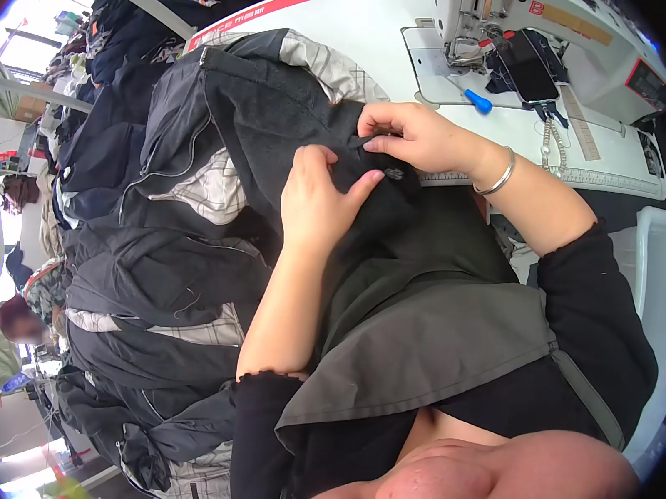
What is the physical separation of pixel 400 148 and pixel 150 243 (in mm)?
425

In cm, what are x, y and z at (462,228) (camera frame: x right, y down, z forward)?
(21.3, -3.5, 38.4)

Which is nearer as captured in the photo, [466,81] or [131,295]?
[466,81]

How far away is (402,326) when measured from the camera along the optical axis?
0.779 feet

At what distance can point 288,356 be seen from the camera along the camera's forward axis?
297mm

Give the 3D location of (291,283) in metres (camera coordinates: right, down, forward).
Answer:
(-0.046, 0.038, 0.285)

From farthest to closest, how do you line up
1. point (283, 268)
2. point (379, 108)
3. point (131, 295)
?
1. point (131, 295)
2. point (283, 268)
3. point (379, 108)

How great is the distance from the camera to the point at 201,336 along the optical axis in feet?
1.29

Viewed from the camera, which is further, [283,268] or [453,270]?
[453,270]

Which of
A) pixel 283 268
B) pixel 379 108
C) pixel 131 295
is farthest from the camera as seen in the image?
pixel 131 295

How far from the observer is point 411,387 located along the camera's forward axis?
19.7 centimetres

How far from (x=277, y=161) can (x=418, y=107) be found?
0.620 ft

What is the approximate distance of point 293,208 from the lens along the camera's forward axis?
0.902 ft

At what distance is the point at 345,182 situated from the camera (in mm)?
303

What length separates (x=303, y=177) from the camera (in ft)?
0.88

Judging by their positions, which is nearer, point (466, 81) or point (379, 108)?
point (379, 108)

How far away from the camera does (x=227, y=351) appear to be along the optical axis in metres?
0.40

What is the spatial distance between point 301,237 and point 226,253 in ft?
0.89

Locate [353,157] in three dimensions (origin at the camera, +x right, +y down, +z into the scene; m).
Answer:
(0.023, -0.102, 0.273)

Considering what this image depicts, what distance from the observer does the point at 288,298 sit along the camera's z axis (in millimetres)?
289

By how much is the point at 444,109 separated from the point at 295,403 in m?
0.41

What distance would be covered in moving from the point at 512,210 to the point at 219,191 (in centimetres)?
40.0

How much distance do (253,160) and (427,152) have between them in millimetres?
214
